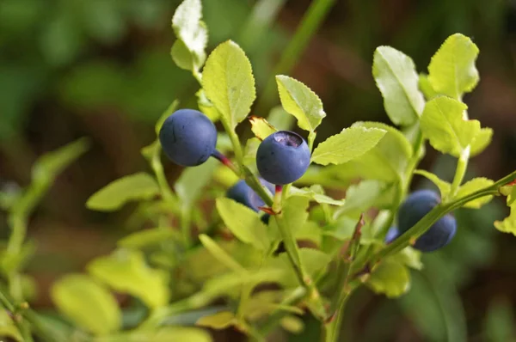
Q1. What's the real length of the green leaf at (x=230, y=82), longest dimension? Report lengths in inches.
A1. 0.4 inches

Q2. distance camera the blueberry at (x=418, y=213)
Report lengths in inches.
A2. 5.2 inches

Q3. What's the depth of the green leaf at (x=230, y=82) in this frame? Report lengths in inches.
A3. 4.5 inches

